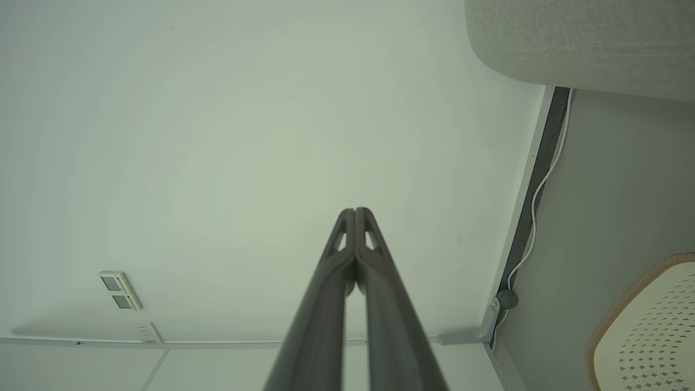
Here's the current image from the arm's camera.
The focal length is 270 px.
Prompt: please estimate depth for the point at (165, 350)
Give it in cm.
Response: 92.1

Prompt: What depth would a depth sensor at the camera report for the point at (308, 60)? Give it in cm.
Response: 53.0

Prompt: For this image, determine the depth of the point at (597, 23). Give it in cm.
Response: 18.7

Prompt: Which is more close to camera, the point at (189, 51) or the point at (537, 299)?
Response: point at (189, 51)

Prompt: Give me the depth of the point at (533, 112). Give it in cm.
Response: 60.6

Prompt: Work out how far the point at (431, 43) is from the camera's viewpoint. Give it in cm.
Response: 52.4

